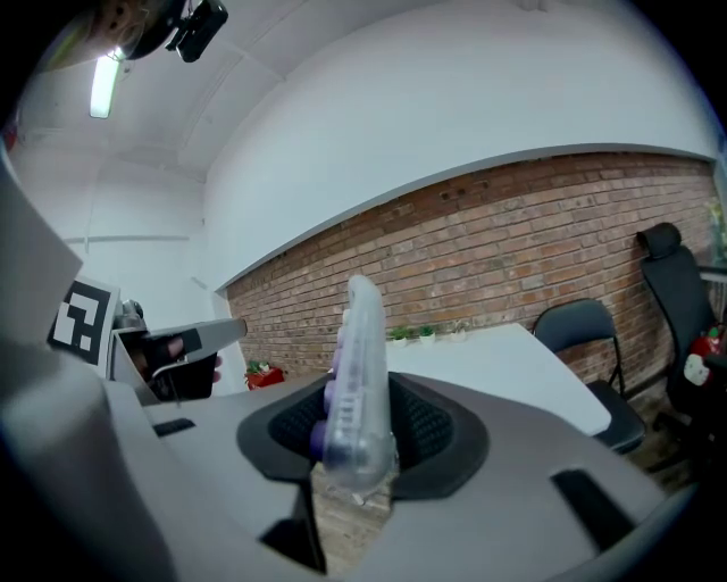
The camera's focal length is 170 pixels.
At what distance from the camera does the surface at (401, 268) appear?
(A) 49 cm
(B) 80 cm
Answer: (B)
At what distance from the camera does the surface at (444, 329) appear?
(A) 153 cm
(B) 17 cm
(C) 74 cm
(D) 35 cm
Answer: (C)
At what distance from the camera does the surface at (252, 224) appear?
(A) 227 cm
(B) 155 cm
(C) 106 cm
Answer: (C)
At what distance from the camera does the surface at (282, 229) appear?
(A) 47 cm
(B) 92 cm
Answer: (B)
At what distance from the camera does the surface at (404, 276) appear?
(A) 79 cm
(B) 147 cm
Answer: (A)
At what distance from the camera does the surface at (268, 156) appear?
(A) 148 cm
(B) 93 cm
(C) 59 cm
(D) 37 cm
Answer: (B)
How far back from the lens is the surface at (277, 318)?
(A) 64 cm
(B) 33 cm
(C) 245 cm
(D) 126 cm
Answer: (D)
Distance of the surface at (444, 329) relative to the surface at (277, 318)?
(A) 118 cm
(B) 63 cm
Answer: (A)
